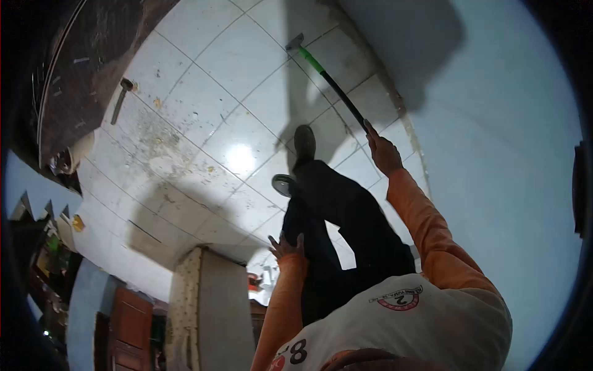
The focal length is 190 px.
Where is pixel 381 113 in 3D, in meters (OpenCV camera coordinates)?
(0.443, -0.408, 0.891)

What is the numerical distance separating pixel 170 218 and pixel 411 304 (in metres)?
1.300

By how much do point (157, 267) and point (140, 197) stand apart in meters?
0.886

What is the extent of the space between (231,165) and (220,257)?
0.765 metres

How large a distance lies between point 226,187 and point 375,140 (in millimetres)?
802

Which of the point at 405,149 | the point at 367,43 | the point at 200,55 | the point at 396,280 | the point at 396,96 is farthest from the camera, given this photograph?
the point at 405,149

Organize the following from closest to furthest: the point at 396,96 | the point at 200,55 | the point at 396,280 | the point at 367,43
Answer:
the point at 396,280 → the point at 200,55 → the point at 367,43 → the point at 396,96

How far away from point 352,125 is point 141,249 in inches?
73.44

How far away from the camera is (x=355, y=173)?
3.420ft

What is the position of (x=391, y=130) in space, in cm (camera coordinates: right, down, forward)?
(53.7, -33.8, 96.1)

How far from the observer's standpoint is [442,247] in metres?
0.282

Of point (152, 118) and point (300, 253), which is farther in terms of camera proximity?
point (152, 118)

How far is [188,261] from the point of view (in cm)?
114.8

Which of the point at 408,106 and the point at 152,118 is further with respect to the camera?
the point at 408,106

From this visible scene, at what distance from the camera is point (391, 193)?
0.476 meters

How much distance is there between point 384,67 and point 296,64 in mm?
436

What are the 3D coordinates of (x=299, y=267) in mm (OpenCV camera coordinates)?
(4, 237, 550)

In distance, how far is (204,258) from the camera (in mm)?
1161

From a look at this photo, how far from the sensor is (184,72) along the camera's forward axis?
0.596 metres

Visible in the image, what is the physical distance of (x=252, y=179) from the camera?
39.65 inches

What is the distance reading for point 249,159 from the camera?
36.59 inches

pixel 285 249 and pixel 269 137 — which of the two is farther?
pixel 269 137

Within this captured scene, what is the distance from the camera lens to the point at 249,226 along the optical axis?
1218 millimetres
